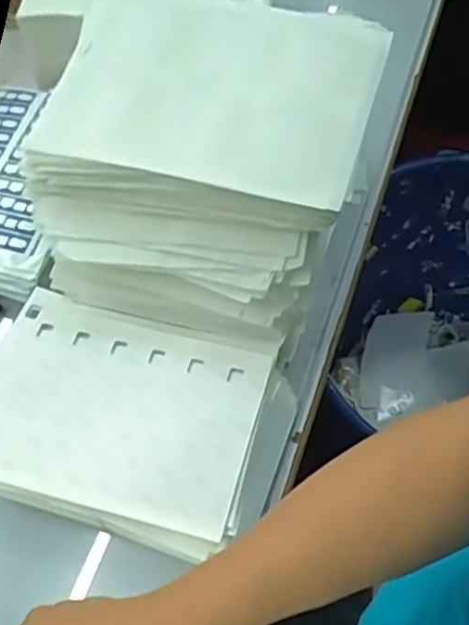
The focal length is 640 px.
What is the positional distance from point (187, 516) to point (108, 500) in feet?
0.219

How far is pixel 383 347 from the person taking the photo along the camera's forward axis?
4.287 feet

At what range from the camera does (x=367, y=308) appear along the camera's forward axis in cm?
128.1

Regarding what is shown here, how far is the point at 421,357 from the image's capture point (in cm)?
129.9

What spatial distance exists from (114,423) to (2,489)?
0.105 metres

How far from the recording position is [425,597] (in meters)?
0.388

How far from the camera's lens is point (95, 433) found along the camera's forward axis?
1.791 feet

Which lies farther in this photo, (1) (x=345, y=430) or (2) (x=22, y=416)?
(1) (x=345, y=430)

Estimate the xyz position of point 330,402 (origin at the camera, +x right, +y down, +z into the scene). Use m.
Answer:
(0.118, 0.112, 0.777)

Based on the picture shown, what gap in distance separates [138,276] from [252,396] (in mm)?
154

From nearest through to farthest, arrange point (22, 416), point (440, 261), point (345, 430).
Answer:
point (22, 416)
point (345, 430)
point (440, 261)

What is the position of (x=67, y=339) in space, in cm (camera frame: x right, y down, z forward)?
(-15.5, 2.6, 59.6)

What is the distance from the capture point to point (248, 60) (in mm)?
609

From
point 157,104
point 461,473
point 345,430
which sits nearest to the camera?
point 461,473

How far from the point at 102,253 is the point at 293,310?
0.575ft

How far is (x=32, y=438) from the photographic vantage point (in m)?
0.545

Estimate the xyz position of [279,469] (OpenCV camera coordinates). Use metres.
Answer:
(0.042, 0.147, 0.584)

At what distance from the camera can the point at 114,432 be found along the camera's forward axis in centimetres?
54.5

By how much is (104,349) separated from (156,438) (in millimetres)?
101

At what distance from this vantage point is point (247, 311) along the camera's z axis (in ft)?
1.824

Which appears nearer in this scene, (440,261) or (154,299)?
(154,299)

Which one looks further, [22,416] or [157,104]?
[157,104]

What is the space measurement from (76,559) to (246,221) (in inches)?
13.62
